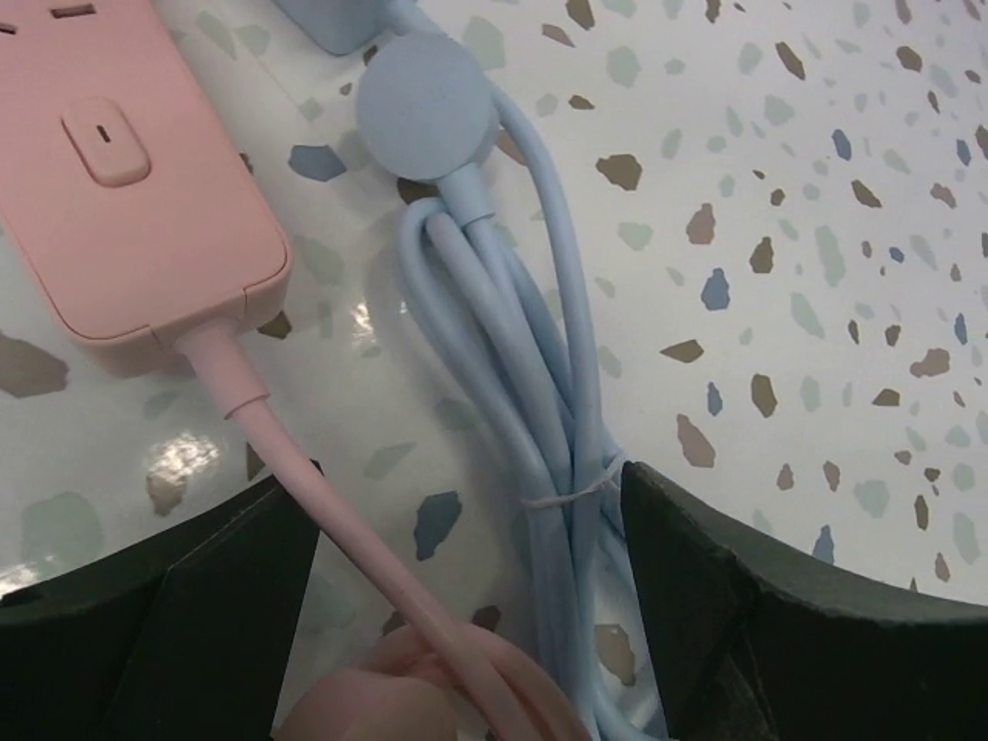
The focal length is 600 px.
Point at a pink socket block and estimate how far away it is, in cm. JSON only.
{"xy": [142, 224], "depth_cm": 11.2}
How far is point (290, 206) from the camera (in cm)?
16.7
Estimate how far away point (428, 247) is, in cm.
16.9
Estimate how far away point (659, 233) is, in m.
0.22
